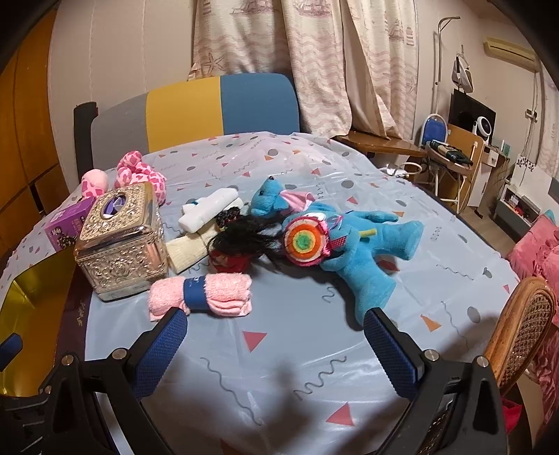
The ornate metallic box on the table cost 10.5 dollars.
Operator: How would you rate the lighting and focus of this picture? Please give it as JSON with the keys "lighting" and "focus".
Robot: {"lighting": "bright", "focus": "sharp"}
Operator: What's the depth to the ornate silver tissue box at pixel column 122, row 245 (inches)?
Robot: 8.1
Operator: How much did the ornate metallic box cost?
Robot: 10.5 dollars
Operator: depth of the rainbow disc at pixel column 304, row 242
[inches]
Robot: 10.3
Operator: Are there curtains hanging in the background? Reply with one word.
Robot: Yes
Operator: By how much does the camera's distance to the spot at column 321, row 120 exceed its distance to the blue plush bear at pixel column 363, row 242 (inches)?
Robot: 27.6
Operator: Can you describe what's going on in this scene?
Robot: A table with a patterned grey cover holds a jumble of items, including a blue plush toy, a rolled pink-and-white striped cloth and an ornate metallic box. Dark gripper fingers with blue pads reach in from the bottom of the view. Behind the table are a chair back with grey, yellow and blue panels, pale curtains and a cluttered corner of the room.
